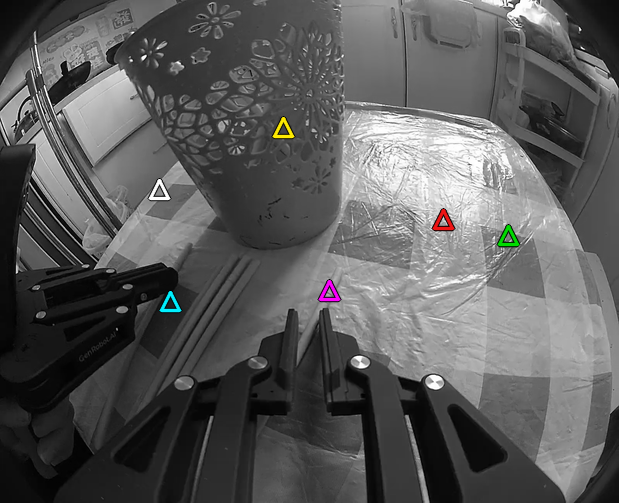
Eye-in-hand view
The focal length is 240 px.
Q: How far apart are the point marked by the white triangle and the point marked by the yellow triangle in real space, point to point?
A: Roughly 24.3 centimetres
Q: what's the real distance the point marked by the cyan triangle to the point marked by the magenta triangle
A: Roughly 11.6 centimetres
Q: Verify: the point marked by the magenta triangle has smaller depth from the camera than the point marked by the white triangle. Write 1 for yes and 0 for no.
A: 1
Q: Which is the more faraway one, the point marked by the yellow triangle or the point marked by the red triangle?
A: The point marked by the red triangle
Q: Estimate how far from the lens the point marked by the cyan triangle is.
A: Roughly 15.3 centimetres
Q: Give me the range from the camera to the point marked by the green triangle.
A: Roughly 13.9 centimetres
